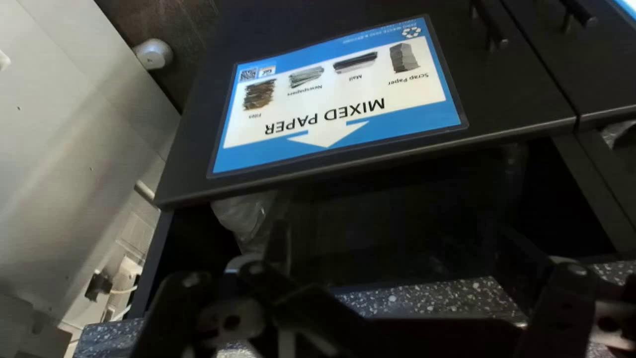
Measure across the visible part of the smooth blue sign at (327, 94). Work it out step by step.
Real size ≈ 28.1 cm
Opposite edges: (225, 114), (443, 72)
Size in the image = sqrt((443 - 225)^2 + (114 - 72)^2) = 222 px
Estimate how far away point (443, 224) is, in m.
0.707
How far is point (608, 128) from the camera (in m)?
0.355
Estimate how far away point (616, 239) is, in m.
0.279
